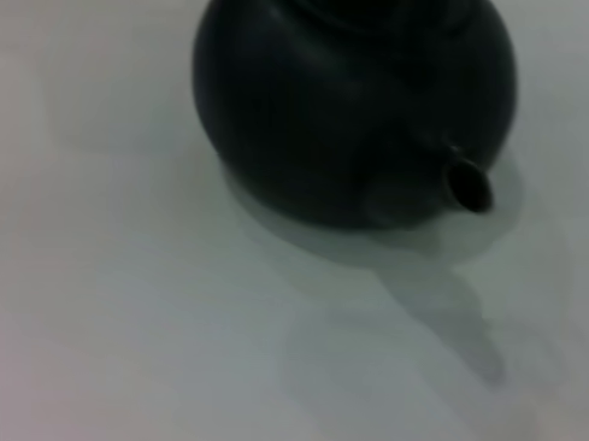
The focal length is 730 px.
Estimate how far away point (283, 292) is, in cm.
27.6
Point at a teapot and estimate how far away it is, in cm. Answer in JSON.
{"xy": [355, 76], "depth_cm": 24.5}
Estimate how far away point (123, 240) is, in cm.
28.0
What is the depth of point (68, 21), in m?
0.36
